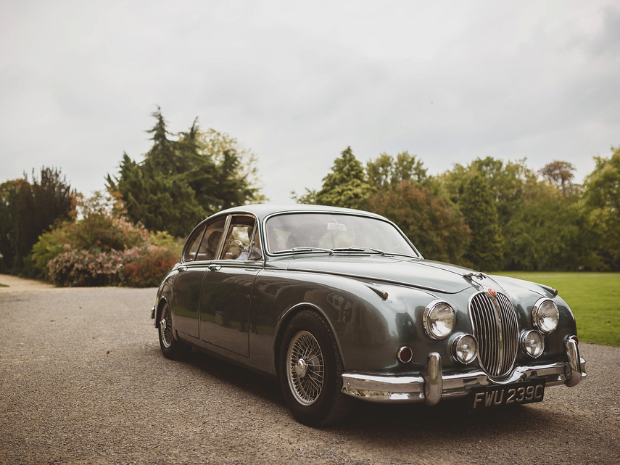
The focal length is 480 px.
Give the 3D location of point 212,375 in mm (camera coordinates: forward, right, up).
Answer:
(5114, -1032, -1516)

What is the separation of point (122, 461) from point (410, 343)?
6.12 feet

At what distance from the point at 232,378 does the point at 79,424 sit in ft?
5.73

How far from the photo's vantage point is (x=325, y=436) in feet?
10.7

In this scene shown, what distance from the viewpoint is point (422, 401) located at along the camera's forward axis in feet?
9.67

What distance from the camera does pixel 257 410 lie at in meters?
3.86

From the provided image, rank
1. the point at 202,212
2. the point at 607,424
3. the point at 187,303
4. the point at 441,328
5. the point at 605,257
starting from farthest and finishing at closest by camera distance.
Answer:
1. the point at 605,257
2. the point at 202,212
3. the point at 187,303
4. the point at 607,424
5. the point at 441,328

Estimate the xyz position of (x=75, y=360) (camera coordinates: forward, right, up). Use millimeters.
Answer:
(5678, -2787, -1523)

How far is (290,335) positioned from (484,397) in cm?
138

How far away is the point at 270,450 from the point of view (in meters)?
3.02

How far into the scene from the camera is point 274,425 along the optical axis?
3.50 m

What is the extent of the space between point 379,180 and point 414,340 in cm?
4987

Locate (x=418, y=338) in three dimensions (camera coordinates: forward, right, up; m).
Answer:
(3.03, 0.68, -0.66)

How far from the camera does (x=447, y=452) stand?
3.04 metres

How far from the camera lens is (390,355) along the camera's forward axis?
117 inches

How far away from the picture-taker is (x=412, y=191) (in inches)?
1137

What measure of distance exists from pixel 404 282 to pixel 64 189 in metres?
29.3

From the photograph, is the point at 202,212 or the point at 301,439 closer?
the point at 301,439

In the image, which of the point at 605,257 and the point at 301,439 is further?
the point at 605,257

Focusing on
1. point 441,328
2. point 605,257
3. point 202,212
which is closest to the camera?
point 441,328

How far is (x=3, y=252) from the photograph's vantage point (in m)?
33.1

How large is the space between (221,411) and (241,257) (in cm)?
140
